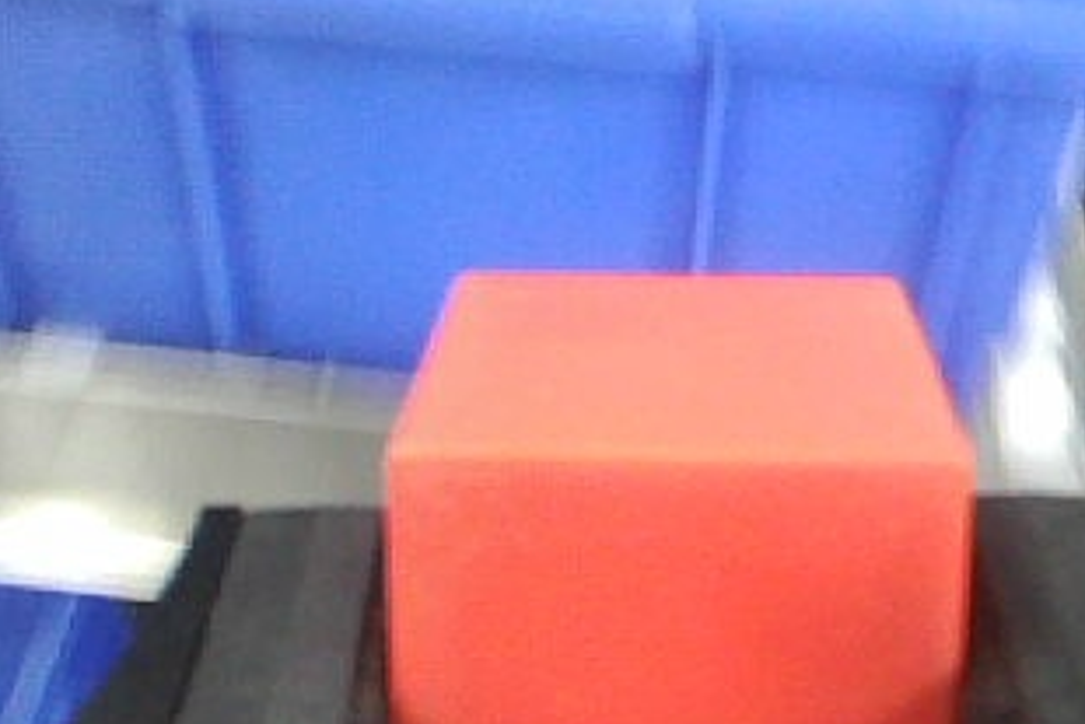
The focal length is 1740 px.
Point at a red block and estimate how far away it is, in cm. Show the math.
Position in the image: (680, 498)
Endpoints: (390, 617), (964, 617)
Apparent size = 964 - 390 = 574 px
True size ~ 3.4 cm
Distance from the camera = focal length * true size / apparent size = 1740 * 3.4 / 574 = 10.3 cm
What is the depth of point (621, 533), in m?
0.10
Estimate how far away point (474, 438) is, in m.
0.10
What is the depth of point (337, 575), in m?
0.10
